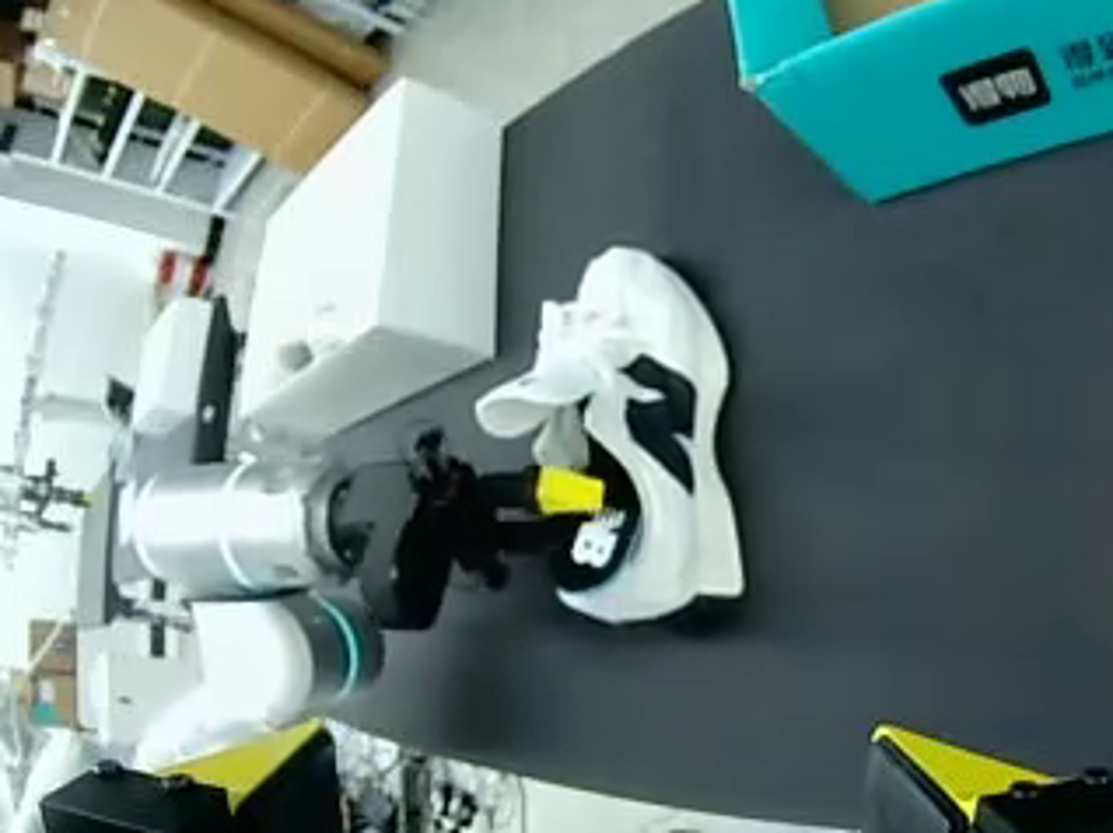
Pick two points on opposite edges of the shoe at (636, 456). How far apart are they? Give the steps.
Actual span ≈ 22.5 cm
Endpoints: (565, 306), (702, 597)
Span in pixels = √((702 - 565)² + (597 - 306)²) = 322 px
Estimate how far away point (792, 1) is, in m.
0.441
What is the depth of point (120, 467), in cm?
229.2
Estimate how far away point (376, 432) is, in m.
0.896
